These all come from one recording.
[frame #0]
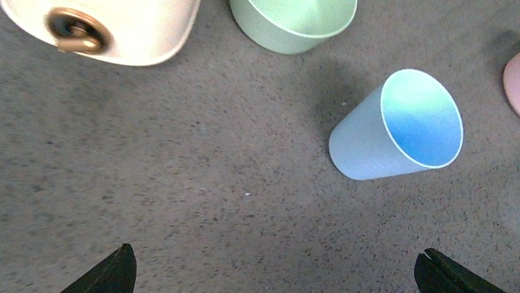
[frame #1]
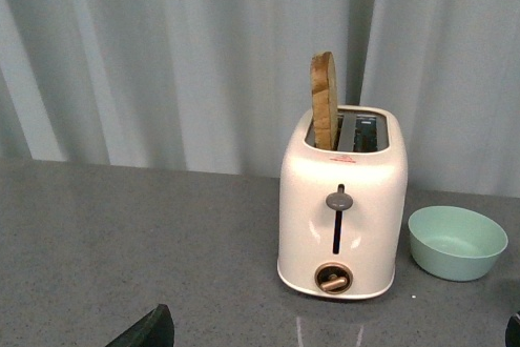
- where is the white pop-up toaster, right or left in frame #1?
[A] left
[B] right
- B
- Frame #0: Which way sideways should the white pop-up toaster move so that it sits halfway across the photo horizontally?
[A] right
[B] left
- A
